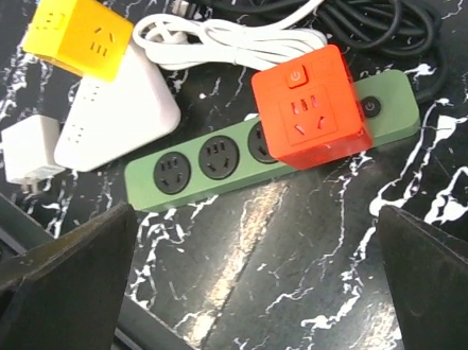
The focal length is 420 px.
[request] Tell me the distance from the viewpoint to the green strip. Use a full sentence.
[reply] The camera's distance to the green strip comes out to 340 mm.
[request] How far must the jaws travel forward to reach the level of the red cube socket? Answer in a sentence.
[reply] Along the tool axis, the red cube socket sits beyond the tool tip by 107 mm.
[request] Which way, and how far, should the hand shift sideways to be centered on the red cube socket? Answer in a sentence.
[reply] The left-right offset of the red cube socket with respect to the end effector is 32 mm to the right.
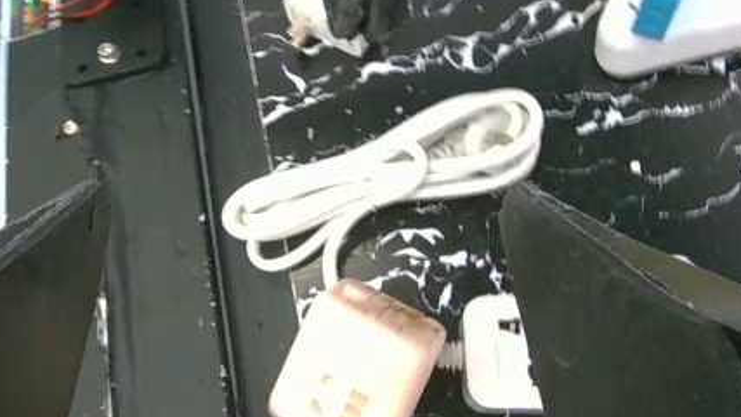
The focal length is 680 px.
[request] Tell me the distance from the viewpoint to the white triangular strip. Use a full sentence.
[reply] The camera's distance to the white triangular strip comes out to 354 mm.
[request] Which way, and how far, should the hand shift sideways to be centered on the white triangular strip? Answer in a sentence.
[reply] The left-right offset of the white triangular strip with respect to the end effector is 227 mm to the right.
